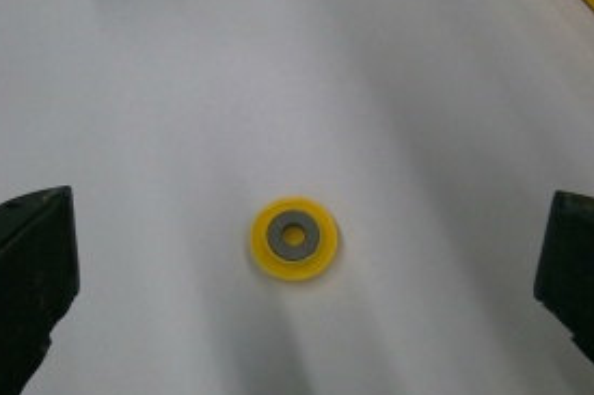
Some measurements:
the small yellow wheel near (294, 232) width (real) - 0.029 meters
